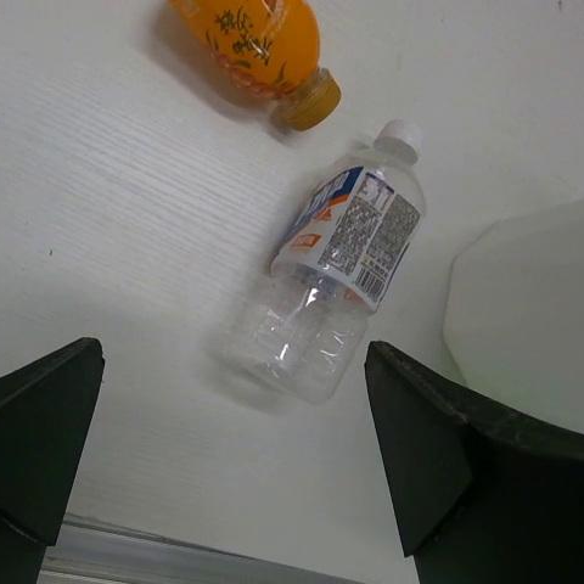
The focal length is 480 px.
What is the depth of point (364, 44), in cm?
35.4
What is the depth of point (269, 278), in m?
0.329
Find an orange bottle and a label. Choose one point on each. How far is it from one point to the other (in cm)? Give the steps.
Orange bottle: pixel (264, 41), depth ~ 26.2 cm
Label: pixel (353, 231), depth ~ 27.9 cm
Difference in the image plane ~ 11.5 cm
Depth difference = 27.9 - 26.2 = 1.7 cm
Distance = sqrt(difference in the image plane**2 + depth difference**2) = sqrt(11.5**2 + 1.7**2) = 11.6 cm
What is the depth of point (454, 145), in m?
0.385
